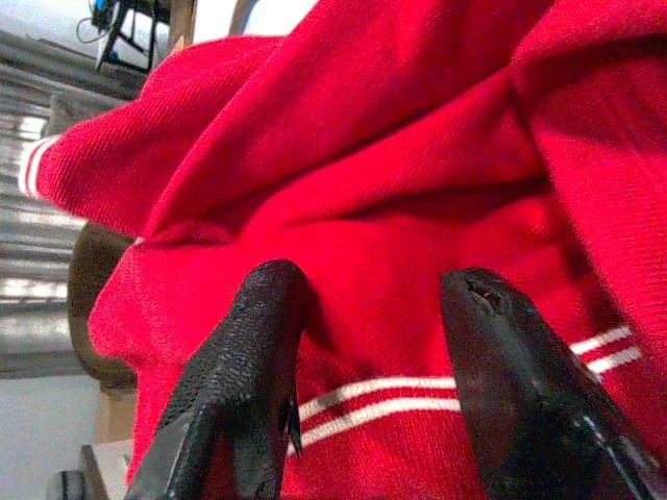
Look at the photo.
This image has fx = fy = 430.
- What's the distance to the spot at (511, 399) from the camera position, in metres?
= 0.065
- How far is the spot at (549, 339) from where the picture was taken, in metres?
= 0.068
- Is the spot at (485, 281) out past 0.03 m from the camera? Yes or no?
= yes
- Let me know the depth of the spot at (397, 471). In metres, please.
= 0.089
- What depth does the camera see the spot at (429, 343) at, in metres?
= 0.105
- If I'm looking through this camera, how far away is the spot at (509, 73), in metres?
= 0.097
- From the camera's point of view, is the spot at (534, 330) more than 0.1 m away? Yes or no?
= no
